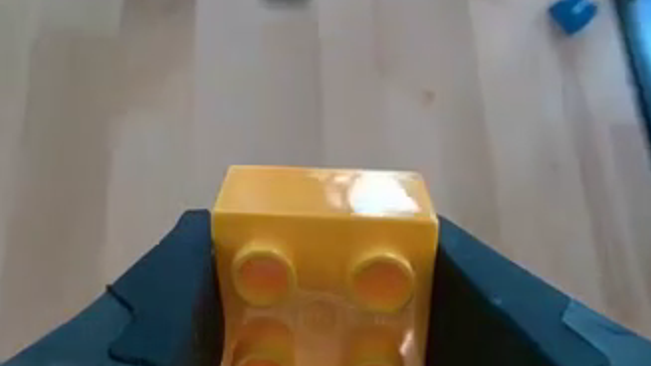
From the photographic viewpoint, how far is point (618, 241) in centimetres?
55.9

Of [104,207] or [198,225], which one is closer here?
[198,225]

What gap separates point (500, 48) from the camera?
566mm

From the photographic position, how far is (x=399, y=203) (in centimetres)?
10.1

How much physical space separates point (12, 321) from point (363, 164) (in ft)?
0.80

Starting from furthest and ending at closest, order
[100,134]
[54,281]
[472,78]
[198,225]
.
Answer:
1. [472,78]
2. [100,134]
3. [54,281]
4. [198,225]

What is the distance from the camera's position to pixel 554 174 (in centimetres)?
54.7

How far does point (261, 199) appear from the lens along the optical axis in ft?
0.33

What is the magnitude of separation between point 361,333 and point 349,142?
0.35 meters

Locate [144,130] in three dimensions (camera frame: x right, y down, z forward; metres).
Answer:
(-0.109, -0.032, 0.378)

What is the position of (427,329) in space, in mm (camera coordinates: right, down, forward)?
(14, 21, 96)

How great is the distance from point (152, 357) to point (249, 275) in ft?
0.12

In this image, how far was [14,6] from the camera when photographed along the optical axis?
0.36 metres

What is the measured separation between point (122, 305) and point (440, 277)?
1.67 inches

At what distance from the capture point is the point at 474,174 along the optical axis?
50.2cm

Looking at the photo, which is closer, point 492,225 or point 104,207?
point 104,207

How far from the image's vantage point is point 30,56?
356 millimetres

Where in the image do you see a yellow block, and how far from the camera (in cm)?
(327, 289), 10.1 cm
